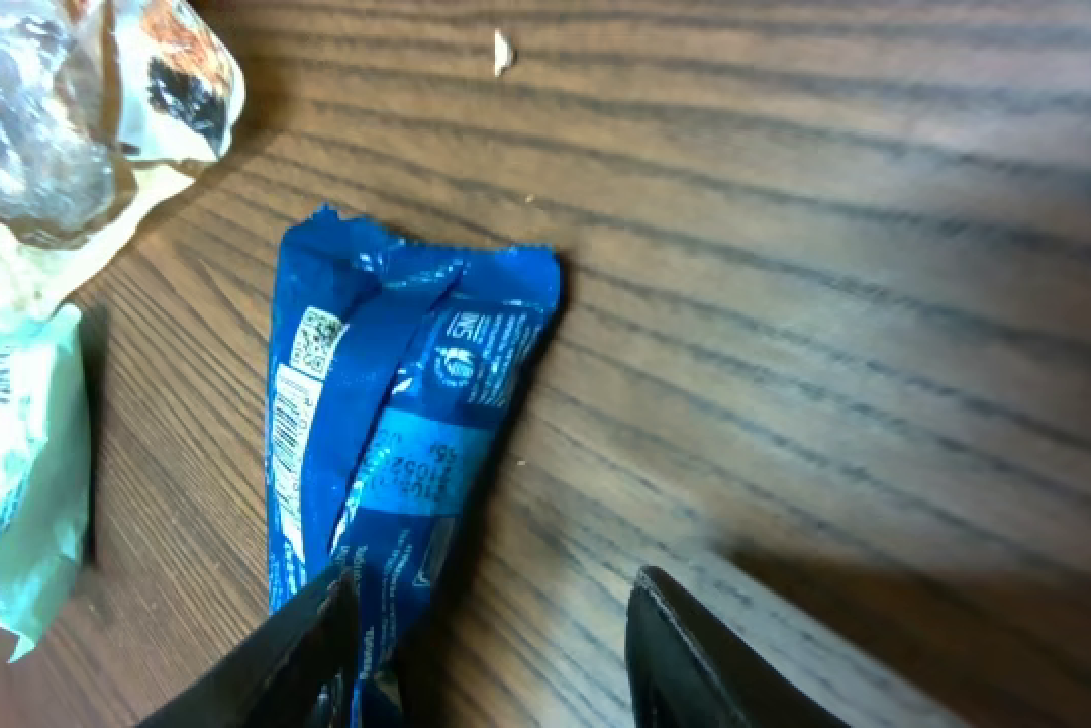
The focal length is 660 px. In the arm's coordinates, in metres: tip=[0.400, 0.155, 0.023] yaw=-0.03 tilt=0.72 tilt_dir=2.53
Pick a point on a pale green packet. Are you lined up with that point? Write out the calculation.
Pale green packet: pixel (3, 427)
Spot straight below the gripper: (591, 542)
Offset right in the image ≈ -0.219 m
Offset up in the image ≈ 0.002 m
Image right, in the arm's axes = (cos(yaw), sin(yaw)) = (cos(-0.03), sin(-0.03)) = (1.000, -0.030)
Image up, in the arm's axes = (-sin(yaw), cos(yaw)) = (0.030, 1.000)
Move = offset right × image right + offset up × image up = -0.219 × (1.000, -0.030) + 0.002 × (0.030, 1.000) = (-0.219, 0.009) m
Target = tip + move = (0.400, 0.155) + (-0.219, 0.009) = (0.181, 0.164) m
Distance to move = √((-0.219)² + 0.009²) = 0.219 m
Lined up (within 0.02 m)? 0.219 ≥ 0.02, so no
